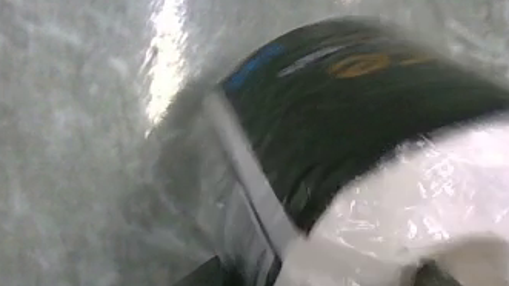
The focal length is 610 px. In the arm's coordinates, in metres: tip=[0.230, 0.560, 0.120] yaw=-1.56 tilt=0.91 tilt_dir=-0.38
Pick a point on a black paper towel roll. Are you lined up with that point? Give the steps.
Black paper towel roll: pixel (362, 125)
Where the gripper would land, going straight down: (320, 271)
Offset right in the image: about 0.004 m
Offset up in the image: about 0.036 m
Image right, in the arm's axes = (cos(yaw), sin(yaw)) = (cos(-1.56), sin(-1.56)) = (0.011, -1.000)
Image up, in the arm's axes = (-sin(yaw), cos(yaw)) = (1.000, 0.011)
Move = offset right * image right + offset up * image up = 0.004 * (0.011, -1.000) + 0.036 * (1.000, 0.011) = (0.036, -0.004) m
Target = tip + move = (0.230, 0.560) + (0.036, -0.004) = (0.266, 0.556) m
Length of the move = sqrt(0.036^2 + (-0.004)^2) = 0.036 m
Lined up (within 0.02 m)? 0.036 >= 0.02, so no
